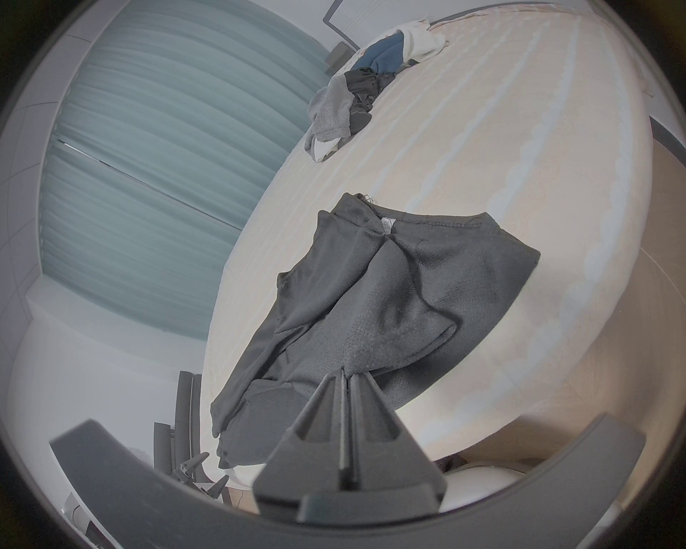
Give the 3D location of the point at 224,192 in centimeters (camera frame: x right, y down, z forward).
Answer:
(-96.2, -67.1, 127.6)

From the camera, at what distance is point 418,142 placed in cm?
19.1

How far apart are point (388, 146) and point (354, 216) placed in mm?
138

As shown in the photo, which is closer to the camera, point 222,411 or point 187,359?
point 222,411

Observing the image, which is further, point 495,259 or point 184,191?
point 184,191

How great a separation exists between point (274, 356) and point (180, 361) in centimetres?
239.8

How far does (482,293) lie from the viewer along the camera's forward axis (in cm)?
8.7

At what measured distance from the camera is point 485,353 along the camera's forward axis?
8.4 centimetres

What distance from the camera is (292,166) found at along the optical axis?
2.473 feet

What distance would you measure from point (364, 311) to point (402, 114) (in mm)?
332

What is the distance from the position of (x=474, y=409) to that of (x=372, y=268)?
0.116 metres

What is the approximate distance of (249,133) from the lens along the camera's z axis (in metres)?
1.106

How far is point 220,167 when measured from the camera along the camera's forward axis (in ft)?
3.821

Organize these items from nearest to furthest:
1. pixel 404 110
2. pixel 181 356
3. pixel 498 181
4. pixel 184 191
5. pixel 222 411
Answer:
pixel 498 181, pixel 404 110, pixel 222 411, pixel 184 191, pixel 181 356

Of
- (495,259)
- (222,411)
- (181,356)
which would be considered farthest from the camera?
(181,356)

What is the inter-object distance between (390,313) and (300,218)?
32.8 cm

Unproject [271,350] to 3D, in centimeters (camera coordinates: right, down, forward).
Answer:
(-9.3, 10.0, 22.3)

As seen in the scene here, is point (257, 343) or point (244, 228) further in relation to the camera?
point (244, 228)

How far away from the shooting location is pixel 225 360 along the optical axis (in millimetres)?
478

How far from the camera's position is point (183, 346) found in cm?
171.0

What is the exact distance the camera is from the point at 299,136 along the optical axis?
4.100 ft

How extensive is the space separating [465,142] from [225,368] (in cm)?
68.8

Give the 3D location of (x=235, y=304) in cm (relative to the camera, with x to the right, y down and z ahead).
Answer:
(-36.5, 10.2, 57.7)
